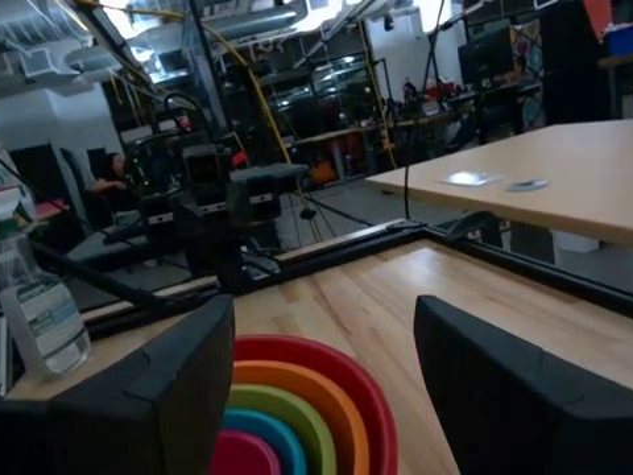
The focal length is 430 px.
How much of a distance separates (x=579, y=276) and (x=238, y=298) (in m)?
0.499

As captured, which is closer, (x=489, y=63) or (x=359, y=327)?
(x=359, y=327)

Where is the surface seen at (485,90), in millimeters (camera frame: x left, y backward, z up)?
(-1377, -3624, 1205)

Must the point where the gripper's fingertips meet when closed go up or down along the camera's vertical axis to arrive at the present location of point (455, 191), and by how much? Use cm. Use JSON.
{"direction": "up", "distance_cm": 12.0}

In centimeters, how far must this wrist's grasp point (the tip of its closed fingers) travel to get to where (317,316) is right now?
50.1

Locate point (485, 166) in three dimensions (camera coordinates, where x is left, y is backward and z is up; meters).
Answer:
(-0.440, -1.161, 0.185)

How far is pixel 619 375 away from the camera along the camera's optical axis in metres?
0.371

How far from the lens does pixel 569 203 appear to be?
715mm

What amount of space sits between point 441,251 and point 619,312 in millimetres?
308

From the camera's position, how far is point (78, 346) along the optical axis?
0.630 meters

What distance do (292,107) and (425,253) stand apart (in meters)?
3.831

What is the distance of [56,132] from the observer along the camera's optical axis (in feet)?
11.494

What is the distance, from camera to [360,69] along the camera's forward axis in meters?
4.476

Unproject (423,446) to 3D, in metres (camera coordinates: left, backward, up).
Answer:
(-0.083, -0.339, -0.163)

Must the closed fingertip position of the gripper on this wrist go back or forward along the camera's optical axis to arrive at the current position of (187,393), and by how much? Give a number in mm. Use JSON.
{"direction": "back", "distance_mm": 41}

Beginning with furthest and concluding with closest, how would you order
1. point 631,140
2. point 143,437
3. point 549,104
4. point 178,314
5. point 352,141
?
point 352,141
point 549,104
point 631,140
point 178,314
point 143,437

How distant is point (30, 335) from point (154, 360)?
62.7 cm

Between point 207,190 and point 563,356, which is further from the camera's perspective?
point 207,190

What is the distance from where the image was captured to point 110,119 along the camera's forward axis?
12.256 ft

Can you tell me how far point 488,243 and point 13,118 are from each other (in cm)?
396.5

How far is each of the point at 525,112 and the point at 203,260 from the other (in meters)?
3.576

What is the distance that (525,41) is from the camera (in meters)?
3.607

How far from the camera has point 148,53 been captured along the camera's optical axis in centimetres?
334.2

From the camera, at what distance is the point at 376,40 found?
14.713 ft

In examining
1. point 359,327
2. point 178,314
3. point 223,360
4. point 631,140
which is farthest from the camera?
point 631,140

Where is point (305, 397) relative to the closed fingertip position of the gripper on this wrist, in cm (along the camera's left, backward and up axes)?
(0.9, -17.6, -8.8)

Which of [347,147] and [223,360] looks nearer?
[223,360]
